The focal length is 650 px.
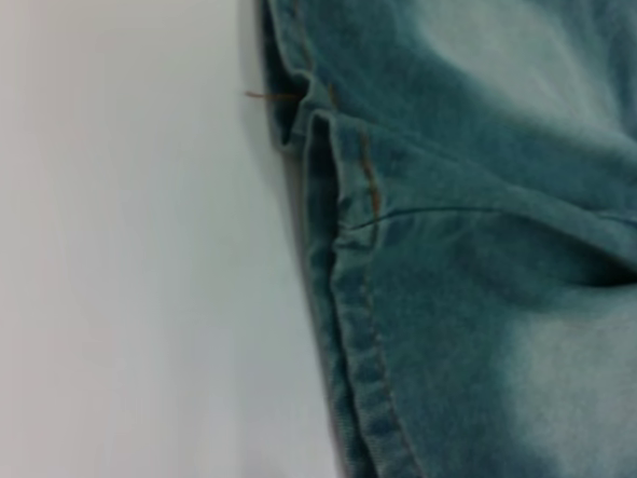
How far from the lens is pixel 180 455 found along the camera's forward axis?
17.4 cm

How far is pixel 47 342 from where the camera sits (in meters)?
0.159

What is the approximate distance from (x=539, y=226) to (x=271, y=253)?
11.8 cm

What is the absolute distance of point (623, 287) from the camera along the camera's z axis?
311 mm

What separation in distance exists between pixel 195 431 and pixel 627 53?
368mm

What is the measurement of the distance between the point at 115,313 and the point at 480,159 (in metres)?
0.186

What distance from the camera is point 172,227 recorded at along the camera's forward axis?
18.8 centimetres

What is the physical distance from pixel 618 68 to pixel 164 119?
12.63 inches

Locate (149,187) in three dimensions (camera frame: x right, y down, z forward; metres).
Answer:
(-0.048, -0.015, 0.186)

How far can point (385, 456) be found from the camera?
8.50 inches

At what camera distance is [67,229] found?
0.168 metres

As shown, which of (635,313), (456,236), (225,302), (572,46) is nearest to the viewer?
(225,302)

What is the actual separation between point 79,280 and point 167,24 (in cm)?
8.6

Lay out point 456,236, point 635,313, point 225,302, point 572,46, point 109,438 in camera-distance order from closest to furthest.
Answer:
point 109,438
point 225,302
point 456,236
point 635,313
point 572,46

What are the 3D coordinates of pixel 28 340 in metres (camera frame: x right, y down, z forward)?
(-0.069, 0.024, 0.156)

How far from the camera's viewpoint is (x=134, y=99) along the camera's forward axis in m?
0.190

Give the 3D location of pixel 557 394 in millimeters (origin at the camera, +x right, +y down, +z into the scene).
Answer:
(102, 66, 282)

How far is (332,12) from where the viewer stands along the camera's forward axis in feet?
0.828

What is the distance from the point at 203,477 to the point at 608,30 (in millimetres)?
370

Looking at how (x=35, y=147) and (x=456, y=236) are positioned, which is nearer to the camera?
(x=35, y=147)

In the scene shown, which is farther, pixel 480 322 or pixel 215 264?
pixel 480 322

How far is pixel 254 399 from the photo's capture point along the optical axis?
0.193 m

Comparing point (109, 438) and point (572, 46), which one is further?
point (572, 46)
